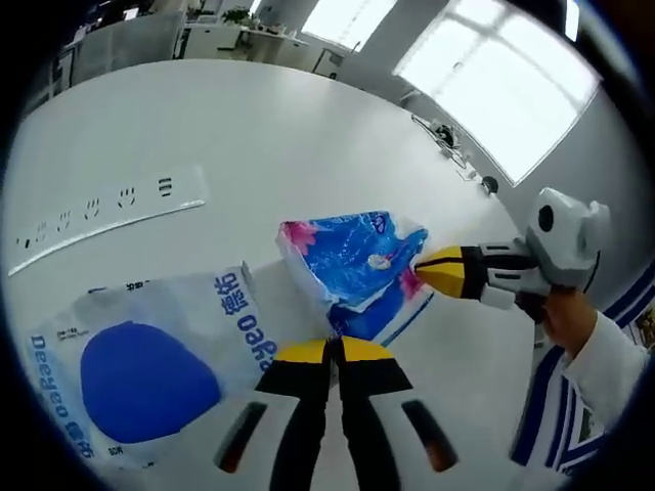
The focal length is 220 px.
Input: Estimate how far from the lens point (296, 88) is. (in centimetres) Digits only.
Output: 43.9
Input: Estimate how far from the lens point (313, 359) is. (in centimetres) Digits only.
Output: 8.9
Input: Estimate how far from the lens point (302, 254) is. (in centimetres) Digits only.
Output: 12.9
Input: Estimate how far from the lens point (212, 286) is. (in centimetres) Digits only.
Output: 12.1
Input: Estimate how far from the lens point (208, 86) is. (in centimetres) Digits only.
Output: 27.9
